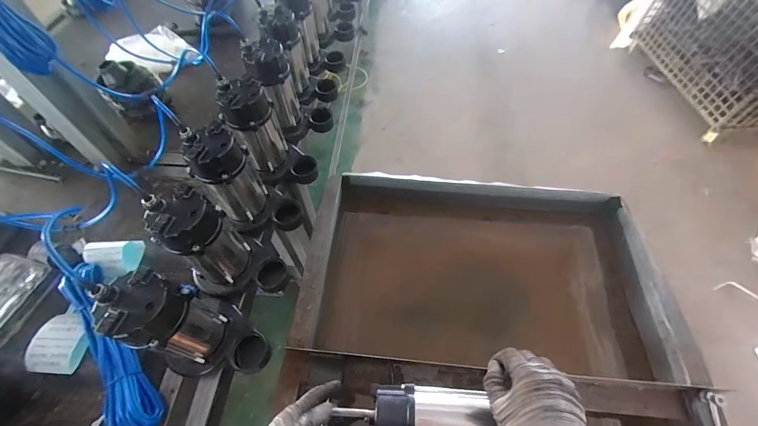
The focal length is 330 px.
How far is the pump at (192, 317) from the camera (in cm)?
51.9
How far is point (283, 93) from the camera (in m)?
0.769
